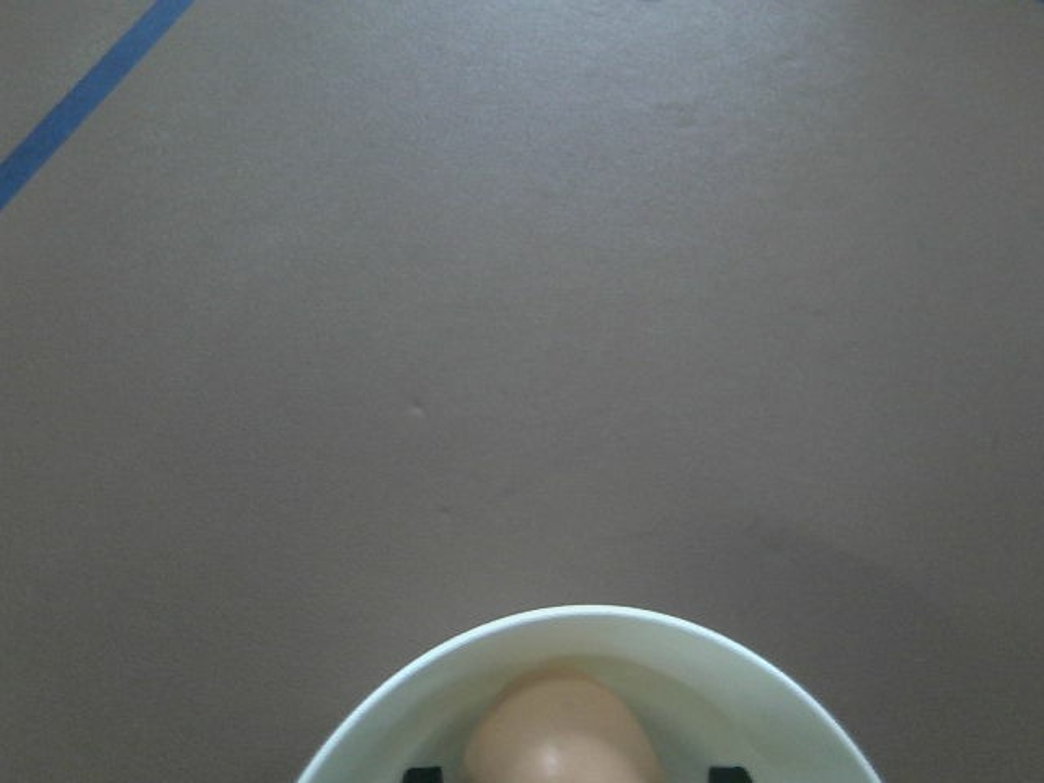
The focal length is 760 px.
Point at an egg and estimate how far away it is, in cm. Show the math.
Position in the image: (557, 726)
Edge pixels: (478, 725), (638, 725)
Size in the image = 638 - 478 = 160 px
Physical size: about 3.4 cm
Distance = focal length * physical size / size in the image = 760 * 3.4 / 160 = 16.1 cm
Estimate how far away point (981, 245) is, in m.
0.243
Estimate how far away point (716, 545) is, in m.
0.199
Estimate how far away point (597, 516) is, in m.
0.198
